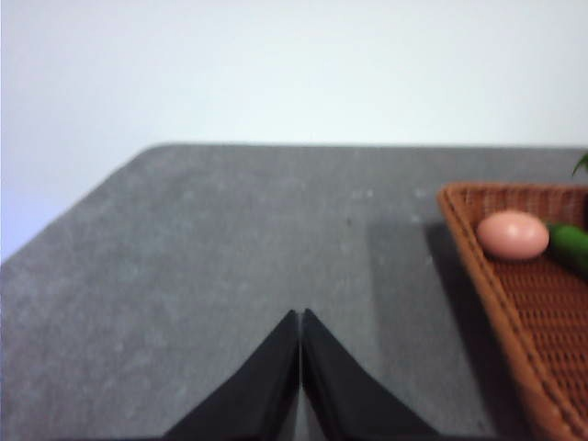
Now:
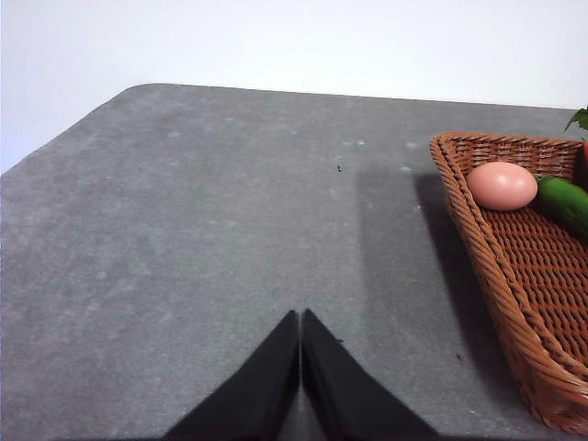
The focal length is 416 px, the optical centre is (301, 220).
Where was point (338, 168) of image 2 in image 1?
[348, 222]
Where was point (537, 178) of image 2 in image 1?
[548, 227]
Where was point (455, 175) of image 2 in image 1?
[463, 227]
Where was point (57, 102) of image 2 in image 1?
[77, 165]
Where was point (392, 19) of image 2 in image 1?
[394, 73]
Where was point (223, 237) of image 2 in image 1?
[237, 301]
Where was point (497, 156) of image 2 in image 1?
[506, 206]
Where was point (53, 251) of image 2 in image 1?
[72, 323]
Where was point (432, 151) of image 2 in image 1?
[440, 204]
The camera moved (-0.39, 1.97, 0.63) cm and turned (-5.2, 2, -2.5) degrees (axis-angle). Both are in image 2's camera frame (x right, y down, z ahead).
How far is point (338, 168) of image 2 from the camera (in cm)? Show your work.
In image 1: (348, 222)
Lens distortion: small
Corrected for the turn = (348, 222) rotated by (5.2, -2, 2.5) degrees = (334, 186)
Shift in y = 186 - 168 = 18 px
Pixels from centre = 186 - 220 = -34 px
Depth = (focal length * move down - pixels from centre * move ahead) / shift = (416 * 1.97 - (-34) * 0.63) / 18 = (819.52 - (-21.42)) / 18 = 840.94 / 18 = 46.7 cm
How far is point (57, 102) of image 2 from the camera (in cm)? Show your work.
In image 1: (77, 165)
Lens distortion: small
Corrected for the turn = (77, 165) rotated by (5.2, -2, 2.5) degrees = (57, 114)
Shift in y = 114 - 102 = 12 px
Pixels from centre = 114 - 220 = -106 px
Depth = (focal length * move down - pixels from centre * move ahead) / shift = (416 * 1.97 - (-106) * 0.63) / 12 = (819.52 - (-66.78)) / 12 = 886.3 / 12 = 73.9 cm
